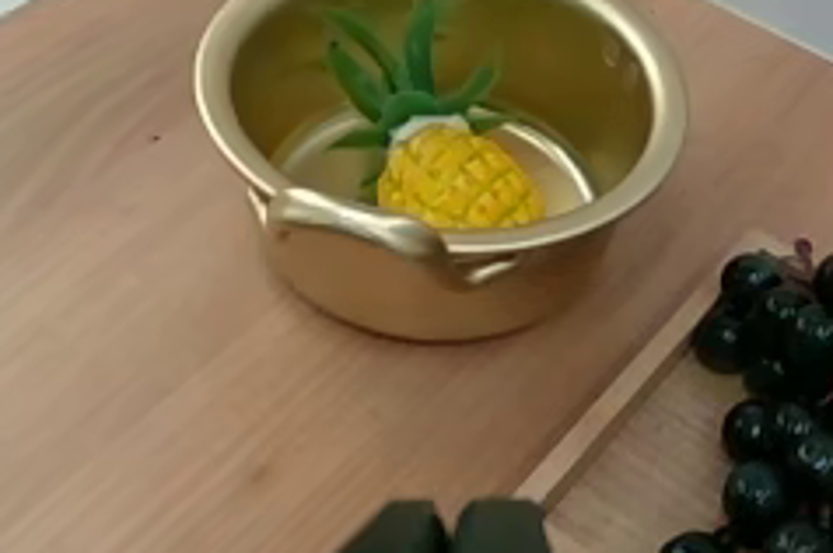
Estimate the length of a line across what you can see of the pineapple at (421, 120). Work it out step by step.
Real span ~ 5.4 cm
Endpoints: (349, 146), (481, 99)
Span in pixels = sqrt((481 - 349)**2 + (146 - 99)**2) = 140 px
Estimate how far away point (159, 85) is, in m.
0.55
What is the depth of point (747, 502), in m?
0.39
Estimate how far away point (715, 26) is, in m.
0.64
